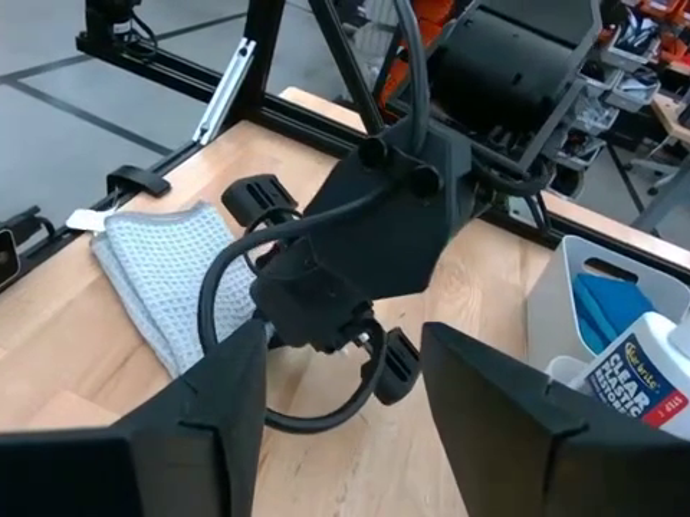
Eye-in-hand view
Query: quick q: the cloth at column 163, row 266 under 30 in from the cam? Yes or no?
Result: yes
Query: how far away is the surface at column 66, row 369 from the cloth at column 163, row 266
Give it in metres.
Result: ~0.106 m
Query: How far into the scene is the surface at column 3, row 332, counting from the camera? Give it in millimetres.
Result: ~300 mm
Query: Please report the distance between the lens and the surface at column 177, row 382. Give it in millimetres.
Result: ~71 mm
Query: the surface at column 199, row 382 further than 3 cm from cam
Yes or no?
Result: yes
